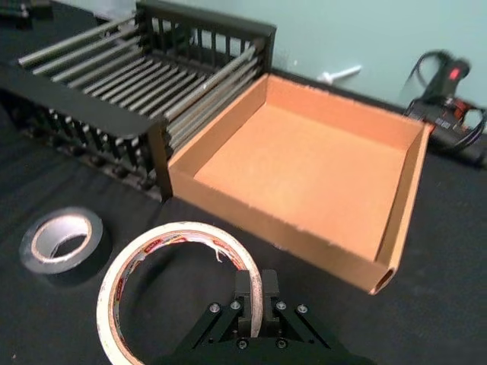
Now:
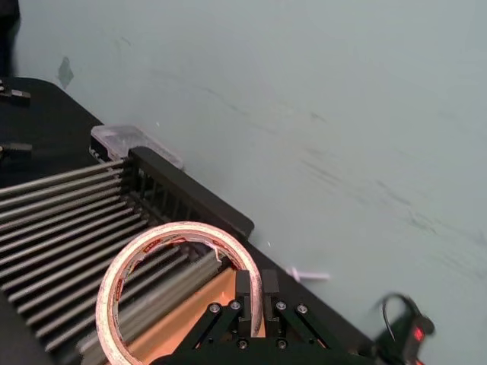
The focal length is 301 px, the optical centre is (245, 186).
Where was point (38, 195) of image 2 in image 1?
[76, 57]
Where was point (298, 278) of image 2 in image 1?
[331, 81]
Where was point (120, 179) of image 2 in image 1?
[139, 37]
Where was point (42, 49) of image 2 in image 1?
out of view
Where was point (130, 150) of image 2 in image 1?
[137, 3]
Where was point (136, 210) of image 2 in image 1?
[163, 63]
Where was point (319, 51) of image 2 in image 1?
out of view
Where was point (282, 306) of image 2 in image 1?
on the gripper
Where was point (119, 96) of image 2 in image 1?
out of view
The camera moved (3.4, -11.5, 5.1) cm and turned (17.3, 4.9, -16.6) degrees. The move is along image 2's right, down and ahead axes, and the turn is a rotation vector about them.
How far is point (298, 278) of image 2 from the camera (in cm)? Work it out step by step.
In image 1: (331, 81)
Lens distortion: small
Without the rotation = (331, 81) rotated by (-17.3, -4.9, 16.6) degrees = (313, 199)
Disparity in y = 199 - 278 = -79 px
Pixels from centre = 199 - 186 = 13 px
Depth = (focal length · move down - pixels from centre · move ahead) / disparity = (301 · (-11.5) - 13 · 5.1) / (-79) = (-3461.5 - 66.3) / (-79) = -3527.8 / (-79) = 44.7 cm
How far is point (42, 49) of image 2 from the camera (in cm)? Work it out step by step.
In image 1: out of view, so can't triangulate
Depth ≈ 75.5 cm
